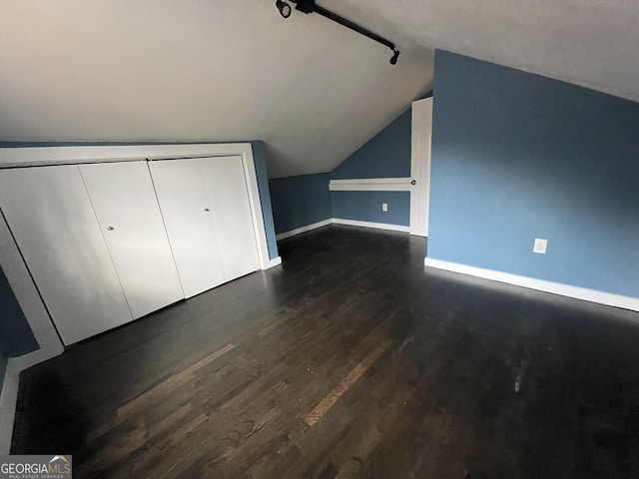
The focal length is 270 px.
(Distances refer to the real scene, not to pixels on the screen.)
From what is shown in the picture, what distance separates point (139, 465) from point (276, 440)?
0.62 meters

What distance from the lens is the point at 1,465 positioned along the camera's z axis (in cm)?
121

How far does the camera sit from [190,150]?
2564mm

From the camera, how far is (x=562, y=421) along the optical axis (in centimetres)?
126

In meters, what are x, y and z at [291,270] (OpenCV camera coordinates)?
(-0.35, 0.39, 3.26)

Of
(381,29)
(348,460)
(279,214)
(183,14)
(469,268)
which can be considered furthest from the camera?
(279,214)

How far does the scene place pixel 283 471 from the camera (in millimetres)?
1139

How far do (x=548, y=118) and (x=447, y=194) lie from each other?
944 millimetres

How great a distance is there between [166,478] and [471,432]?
54.4 inches

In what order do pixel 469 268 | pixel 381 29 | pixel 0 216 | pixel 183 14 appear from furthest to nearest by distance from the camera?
pixel 469 268 > pixel 381 29 > pixel 0 216 > pixel 183 14

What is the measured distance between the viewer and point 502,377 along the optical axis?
1.52 meters

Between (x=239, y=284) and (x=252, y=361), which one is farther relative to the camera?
(x=239, y=284)

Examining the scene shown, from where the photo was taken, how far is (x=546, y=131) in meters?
2.12

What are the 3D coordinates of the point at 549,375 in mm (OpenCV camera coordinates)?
(1315, 779, 1520)

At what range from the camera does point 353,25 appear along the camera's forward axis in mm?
1992

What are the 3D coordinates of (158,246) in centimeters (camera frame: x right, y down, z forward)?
(-151, 7, 249)

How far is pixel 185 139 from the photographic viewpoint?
2521 mm

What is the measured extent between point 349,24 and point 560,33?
1.31 metres

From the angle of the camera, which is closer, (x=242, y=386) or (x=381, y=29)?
(x=242, y=386)

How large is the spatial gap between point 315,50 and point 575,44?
1662mm

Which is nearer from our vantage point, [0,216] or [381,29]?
[0,216]

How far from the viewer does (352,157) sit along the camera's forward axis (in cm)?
476

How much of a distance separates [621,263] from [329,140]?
128 inches
